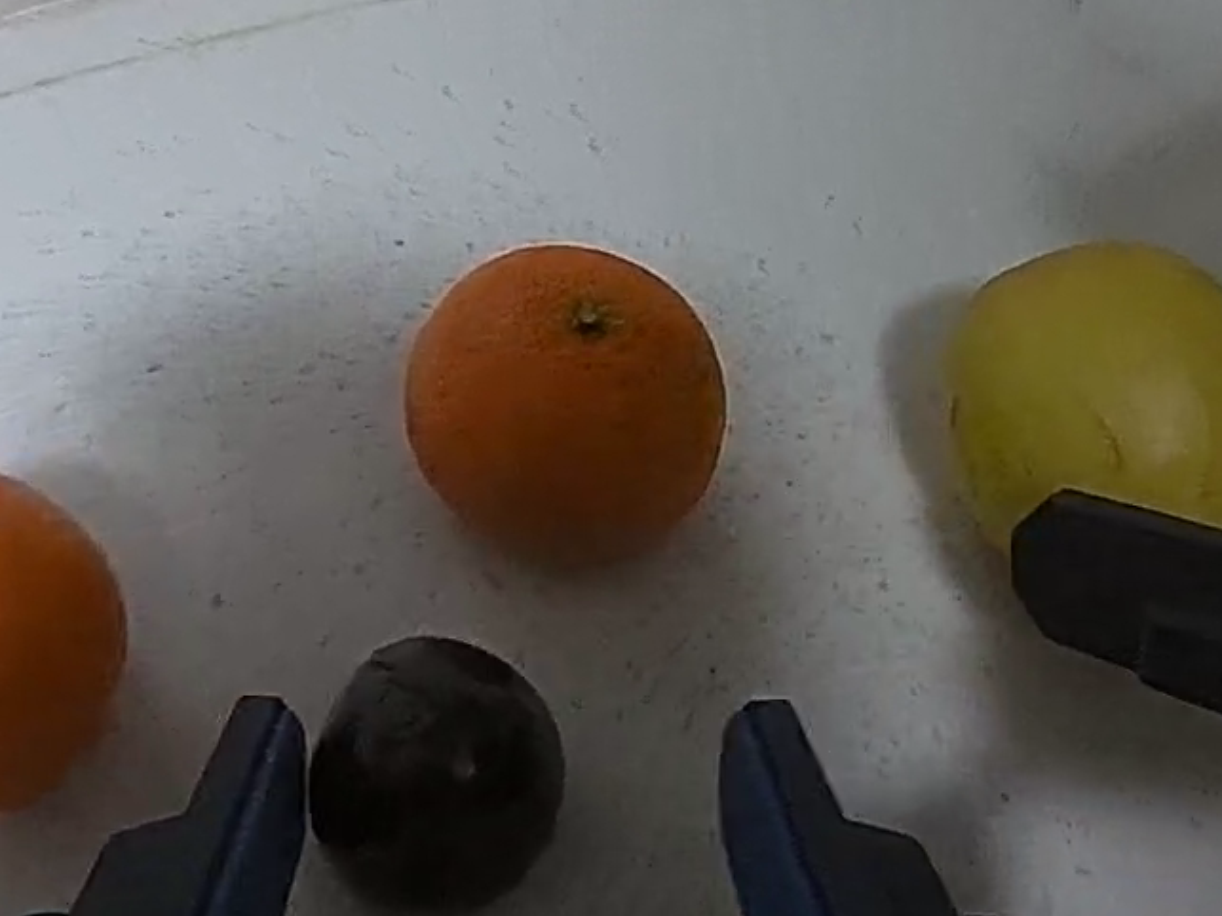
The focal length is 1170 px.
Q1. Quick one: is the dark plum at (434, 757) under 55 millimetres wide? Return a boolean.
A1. true

